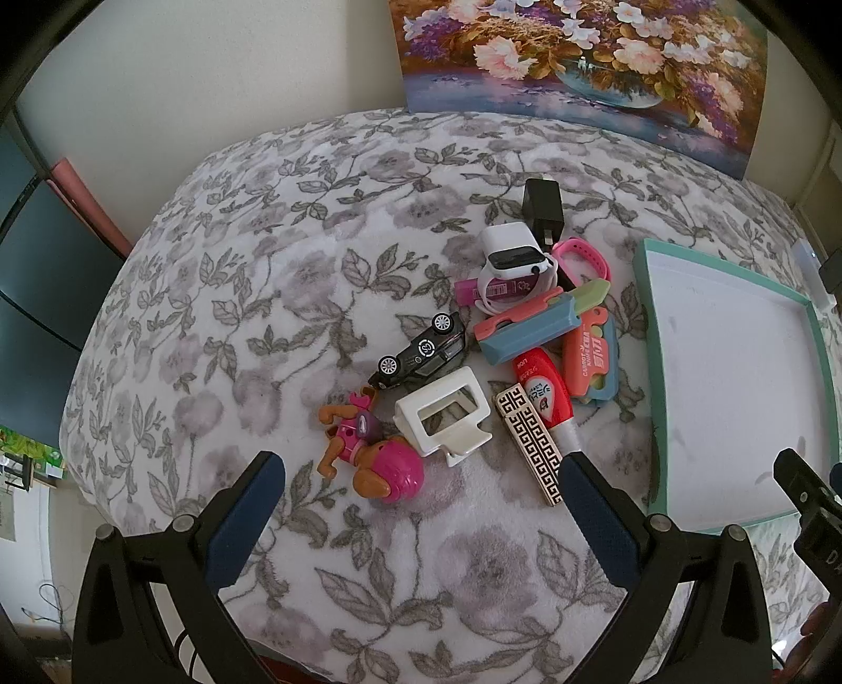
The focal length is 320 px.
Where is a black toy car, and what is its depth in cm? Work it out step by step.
Position in the image: (440, 343)
Edge pixels: (381, 388), (462, 323)
Size in the image = √((462 − 381)² + (388 − 323)²) = 104 px
Real size ≈ 6.8 cm
Depth = focal length × real size ÷ size in the image = 320 × 6.8 ÷ 104 = 20.9 cm
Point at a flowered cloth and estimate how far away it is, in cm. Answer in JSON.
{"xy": [308, 248], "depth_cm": 30.1}
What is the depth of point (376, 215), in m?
0.301
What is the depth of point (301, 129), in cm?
45.1
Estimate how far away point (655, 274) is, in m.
0.229
